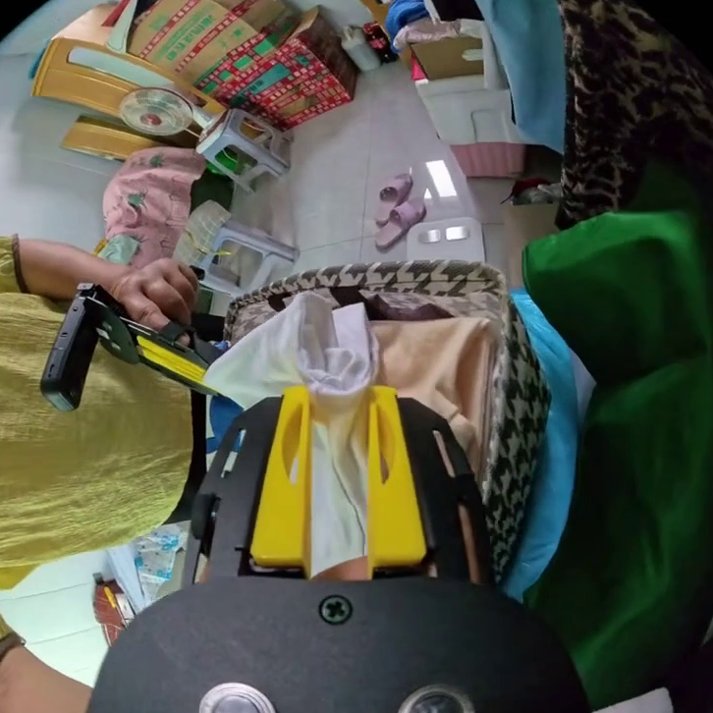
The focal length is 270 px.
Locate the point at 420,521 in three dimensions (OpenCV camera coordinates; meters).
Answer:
(0.017, 0.042, 0.062)

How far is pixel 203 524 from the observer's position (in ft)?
0.190

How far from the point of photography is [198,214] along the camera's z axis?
46.88 inches

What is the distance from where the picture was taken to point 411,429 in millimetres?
91

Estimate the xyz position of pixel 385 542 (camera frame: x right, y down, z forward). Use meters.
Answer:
(0.008, 0.045, 0.057)

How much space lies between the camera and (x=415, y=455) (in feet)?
0.266

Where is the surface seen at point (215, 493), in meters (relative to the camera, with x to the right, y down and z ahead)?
(-0.041, 0.038, 0.065)

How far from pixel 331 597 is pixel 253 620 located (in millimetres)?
16

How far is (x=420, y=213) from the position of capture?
1.092 m

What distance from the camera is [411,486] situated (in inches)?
2.80

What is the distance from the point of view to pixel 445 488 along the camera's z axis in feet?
0.232

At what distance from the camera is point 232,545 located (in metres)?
0.052

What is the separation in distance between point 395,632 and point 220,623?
35mm

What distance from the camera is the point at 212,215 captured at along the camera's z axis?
1.156 m

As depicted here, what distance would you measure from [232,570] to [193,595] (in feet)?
0.039
